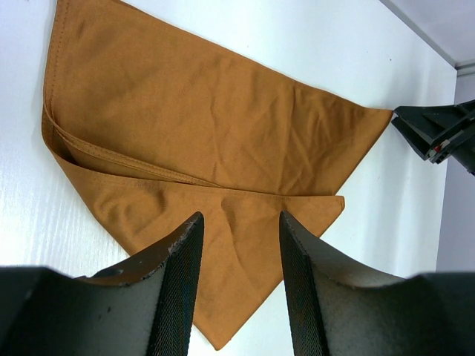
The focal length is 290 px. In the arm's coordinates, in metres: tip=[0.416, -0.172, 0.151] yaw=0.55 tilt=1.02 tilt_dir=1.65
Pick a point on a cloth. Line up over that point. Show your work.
Cloth: pixel (167, 126)
Spot straight below the gripper: (149, 198)
Error right in the image ≈ 0.017 m
Error up in the image ≈ 0.066 m
Image right, in the arm's axes = (cos(yaw), sin(yaw)) = (cos(0.55), sin(0.55)) = (0.853, 0.523)
Image up, in the arm's axes = (-sin(yaw), cos(yaw)) = (-0.523, 0.853)
Move = error right * image right + error up * image up = 0.017 * (0.853, 0.523) + 0.066 * (-0.523, 0.853) = (-0.020, 0.065) m
Target = tip + move = (0.416, -0.172) + (-0.020, 0.065) = (0.396, -0.107) m
Distance to move = sqrt((-0.020)^2 + 0.065^2) = 0.068 m
Already lined up (within 0.02 m)? 0.068 >= 0.02, so no
